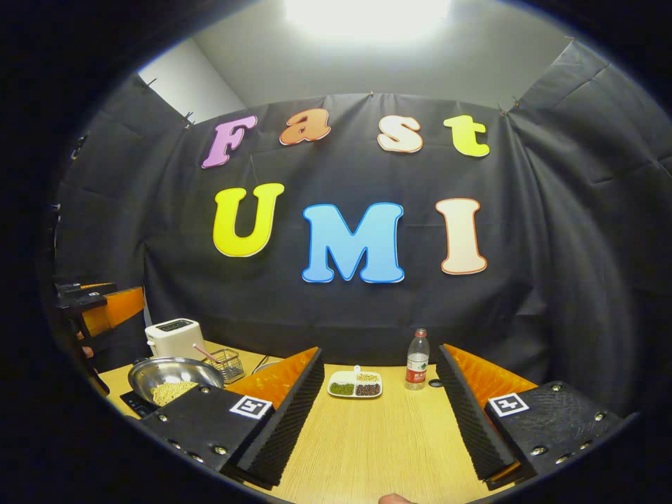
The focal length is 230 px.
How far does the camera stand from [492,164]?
2.230 feet

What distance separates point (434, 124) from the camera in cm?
75.4

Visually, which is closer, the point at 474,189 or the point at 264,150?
the point at 474,189

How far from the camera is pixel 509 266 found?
0.627 meters

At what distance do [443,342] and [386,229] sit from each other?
1.628 ft

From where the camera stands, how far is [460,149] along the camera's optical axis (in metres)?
0.718

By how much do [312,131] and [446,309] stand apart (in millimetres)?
972

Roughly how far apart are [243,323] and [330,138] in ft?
3.027

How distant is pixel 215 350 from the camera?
30.65 inches

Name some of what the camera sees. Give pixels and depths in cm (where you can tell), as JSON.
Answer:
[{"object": "red label", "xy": [416, 377], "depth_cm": 51.5}, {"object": "light wooden table", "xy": [376, 448]}]

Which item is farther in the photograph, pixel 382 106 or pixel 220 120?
pixel 220 120

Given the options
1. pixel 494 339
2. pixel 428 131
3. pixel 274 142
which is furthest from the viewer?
pixel 274 142

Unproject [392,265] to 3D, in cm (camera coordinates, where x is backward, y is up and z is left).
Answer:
(-73.4, -5.2, -18.7)

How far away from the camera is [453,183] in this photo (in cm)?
71.3

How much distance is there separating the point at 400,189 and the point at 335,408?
0.818 metres

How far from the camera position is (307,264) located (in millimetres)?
794

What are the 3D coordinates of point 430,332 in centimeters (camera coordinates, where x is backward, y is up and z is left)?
(-67.9, -31.5, -31.4)

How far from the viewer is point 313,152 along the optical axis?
83.8 cm
